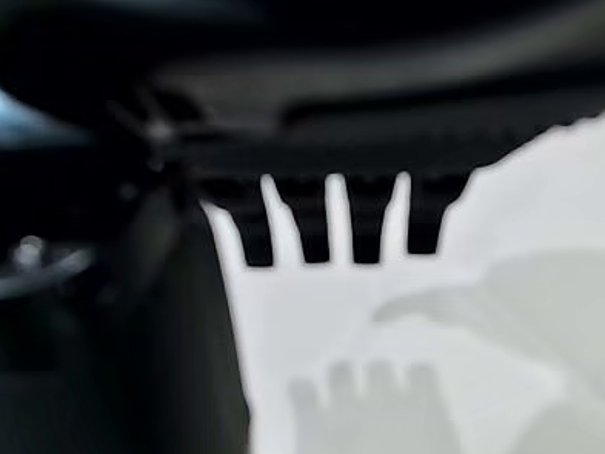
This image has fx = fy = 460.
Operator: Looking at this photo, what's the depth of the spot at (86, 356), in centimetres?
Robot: 6.4 cm
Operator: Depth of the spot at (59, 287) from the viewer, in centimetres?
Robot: 5.9 cm
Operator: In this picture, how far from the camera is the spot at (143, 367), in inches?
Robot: 2.7 in
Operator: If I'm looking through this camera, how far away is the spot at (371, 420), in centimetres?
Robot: 24.0 cm
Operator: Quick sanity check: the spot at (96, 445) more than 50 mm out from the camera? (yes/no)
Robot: yes
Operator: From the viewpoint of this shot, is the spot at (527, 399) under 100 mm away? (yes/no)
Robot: no
